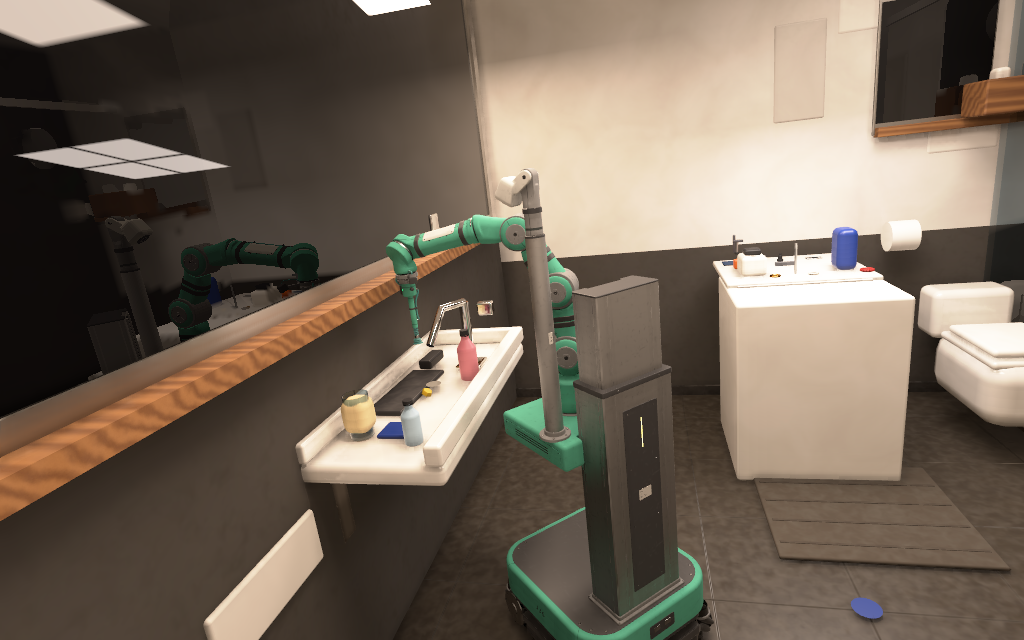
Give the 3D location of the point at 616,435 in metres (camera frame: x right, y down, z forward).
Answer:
(0.273, 0.302, 1.457)

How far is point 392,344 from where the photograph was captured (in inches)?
81.30

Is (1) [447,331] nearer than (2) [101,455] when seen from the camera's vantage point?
No

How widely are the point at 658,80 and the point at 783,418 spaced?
6.360ft

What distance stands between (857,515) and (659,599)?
1.151 metres

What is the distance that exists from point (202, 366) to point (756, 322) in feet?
6.924

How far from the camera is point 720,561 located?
214.3 cm

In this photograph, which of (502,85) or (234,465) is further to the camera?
(502,85)

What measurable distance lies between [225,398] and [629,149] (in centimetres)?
269.2

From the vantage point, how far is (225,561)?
1.228 meters

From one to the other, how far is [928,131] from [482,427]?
9.172 ft

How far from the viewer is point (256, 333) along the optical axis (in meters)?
1.329

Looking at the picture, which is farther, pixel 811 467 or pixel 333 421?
pixel 811 467

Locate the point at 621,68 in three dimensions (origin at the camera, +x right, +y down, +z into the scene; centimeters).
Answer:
(62.0, -142.5, 315.9)

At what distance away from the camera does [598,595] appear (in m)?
1.661

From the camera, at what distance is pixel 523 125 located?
3.366 metres

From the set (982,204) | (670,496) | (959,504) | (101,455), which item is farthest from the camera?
(982,204)

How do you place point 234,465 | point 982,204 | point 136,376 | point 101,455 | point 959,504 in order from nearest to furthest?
1. point 101,455
2. point 136,376
3. point 234,465
4. point 959,504
5. point 982,204

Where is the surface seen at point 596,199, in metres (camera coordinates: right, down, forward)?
(0.515, -0.734, 3.395)

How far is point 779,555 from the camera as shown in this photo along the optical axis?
211.3cm

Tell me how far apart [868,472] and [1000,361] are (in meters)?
0.726

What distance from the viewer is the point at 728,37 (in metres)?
3.001

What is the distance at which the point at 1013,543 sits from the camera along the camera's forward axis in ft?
6.764
